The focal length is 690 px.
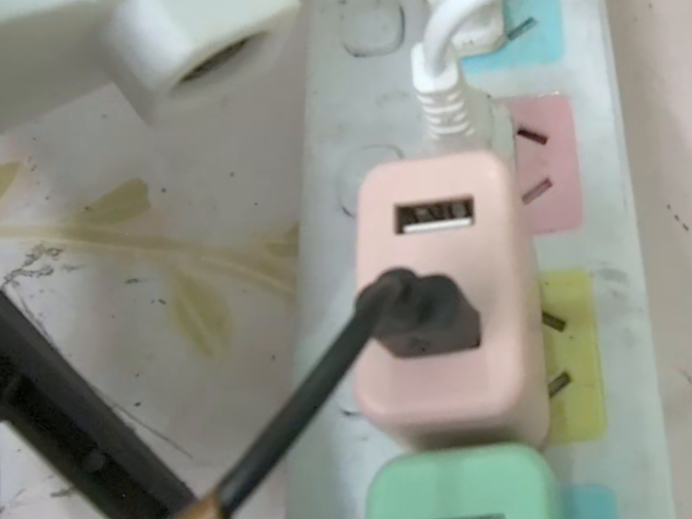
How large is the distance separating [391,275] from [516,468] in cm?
2.9

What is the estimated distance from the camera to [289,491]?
15.0cm

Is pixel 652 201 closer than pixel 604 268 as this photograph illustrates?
No

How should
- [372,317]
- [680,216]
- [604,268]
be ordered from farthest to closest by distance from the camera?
[680,216], [604,268], [372,317]

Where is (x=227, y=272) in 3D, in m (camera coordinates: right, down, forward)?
(-0.030, 0.003, 0.210)

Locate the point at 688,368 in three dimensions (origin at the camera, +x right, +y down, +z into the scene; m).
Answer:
(0.083, 0.025, 0.155)

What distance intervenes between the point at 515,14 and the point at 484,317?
0.098 meters

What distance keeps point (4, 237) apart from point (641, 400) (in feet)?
0.617

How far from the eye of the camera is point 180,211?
8.72 inches

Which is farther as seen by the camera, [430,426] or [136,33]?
[136,33]

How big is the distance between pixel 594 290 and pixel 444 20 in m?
0.061

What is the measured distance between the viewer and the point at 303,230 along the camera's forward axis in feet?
0.584

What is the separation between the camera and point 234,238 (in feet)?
0.700

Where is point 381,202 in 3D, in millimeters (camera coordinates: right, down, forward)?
(6, -8, 109)

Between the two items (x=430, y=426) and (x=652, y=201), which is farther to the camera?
(x=652, y=201)

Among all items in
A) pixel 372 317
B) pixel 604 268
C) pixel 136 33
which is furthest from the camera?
pixel 604 268

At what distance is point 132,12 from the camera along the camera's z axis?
0.120m

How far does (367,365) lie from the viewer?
10.1 cm

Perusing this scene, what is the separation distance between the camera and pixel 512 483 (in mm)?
90

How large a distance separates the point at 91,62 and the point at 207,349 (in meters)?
0.093

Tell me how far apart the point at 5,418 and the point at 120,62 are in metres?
0.052

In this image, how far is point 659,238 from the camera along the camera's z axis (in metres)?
0.167

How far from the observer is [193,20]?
118 mm
